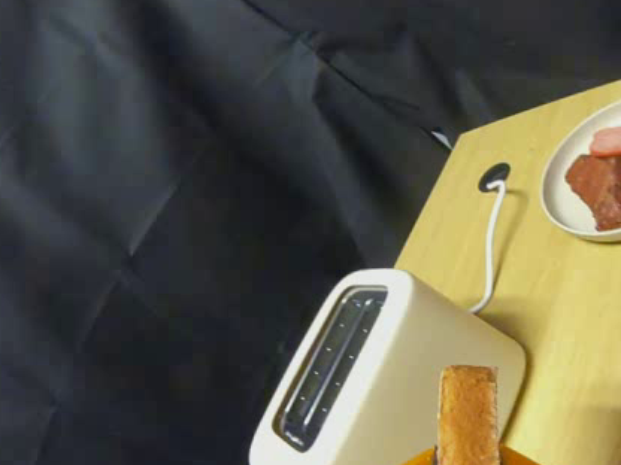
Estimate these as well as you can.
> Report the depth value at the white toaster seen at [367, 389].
roughly 305mm
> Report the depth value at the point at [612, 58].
roughly 647mm
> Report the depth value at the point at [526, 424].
roughly 356mm
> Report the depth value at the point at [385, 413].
roughly 307mm
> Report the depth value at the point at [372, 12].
roughly 930mm
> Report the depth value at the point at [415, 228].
roughly 762mm
